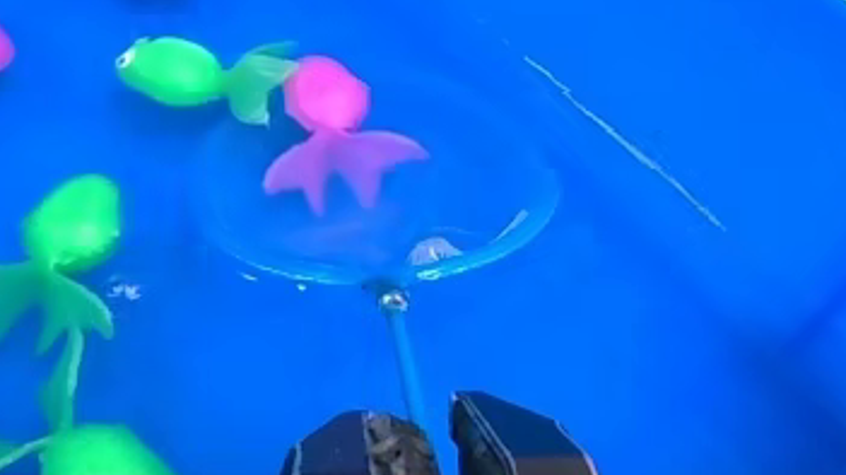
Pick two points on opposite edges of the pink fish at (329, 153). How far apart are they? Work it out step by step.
Physical size: about 2.9 cm
Edge pixels: (284, 104), (374, 202)
Apparent size = sqrt((374 - 284)^2 + (202 - 104)^2) = 133 px
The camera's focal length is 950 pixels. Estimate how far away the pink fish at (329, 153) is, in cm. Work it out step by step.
Depth = focal length * physical size / apparent size = 950 * 2.9 / 133 = 20.7 cm
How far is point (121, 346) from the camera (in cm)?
17.4
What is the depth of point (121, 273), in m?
0.183
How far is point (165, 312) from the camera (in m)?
0.179
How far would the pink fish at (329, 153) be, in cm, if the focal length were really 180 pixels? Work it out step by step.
Depth = focal length * physical size / apparent size = 180 * 2.9 / 133 = 3.9 cm
